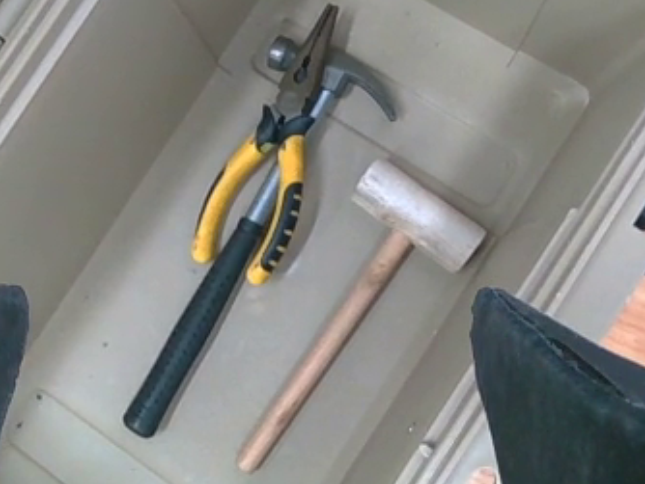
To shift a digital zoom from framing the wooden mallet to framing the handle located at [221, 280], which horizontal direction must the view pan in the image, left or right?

left

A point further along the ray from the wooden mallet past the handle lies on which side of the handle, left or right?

left

